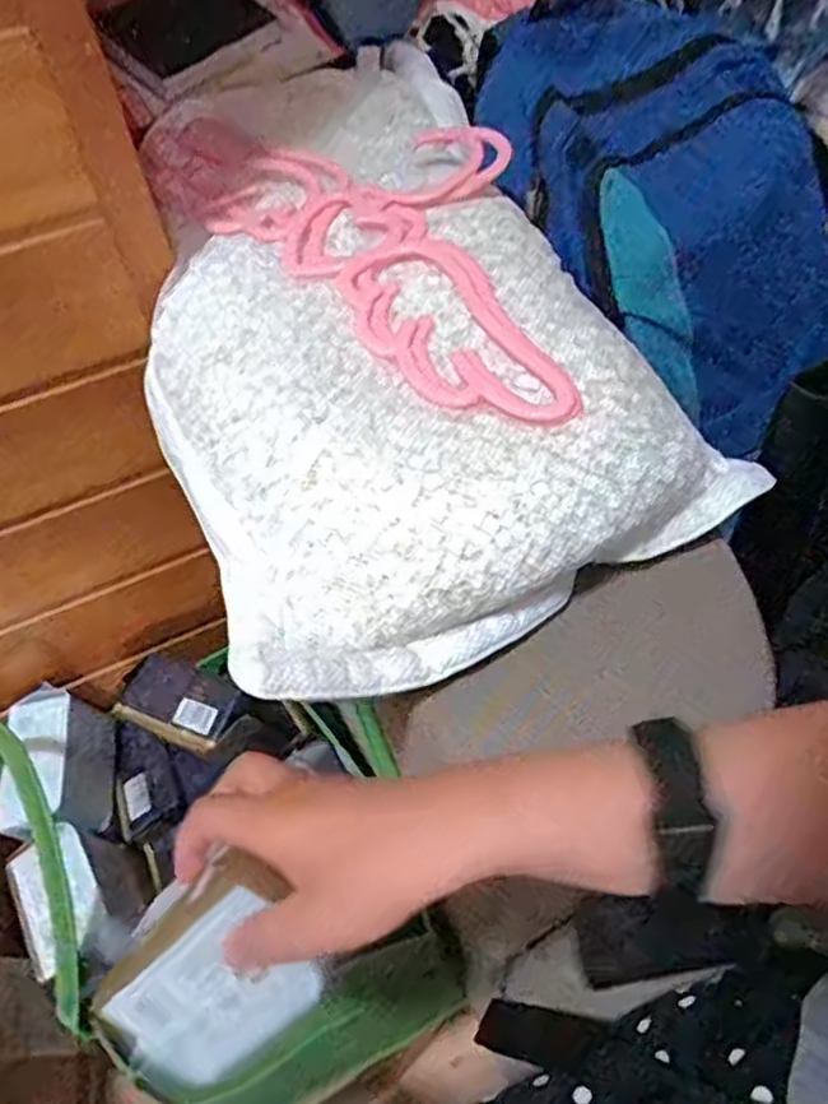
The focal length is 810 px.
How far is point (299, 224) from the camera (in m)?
0.49
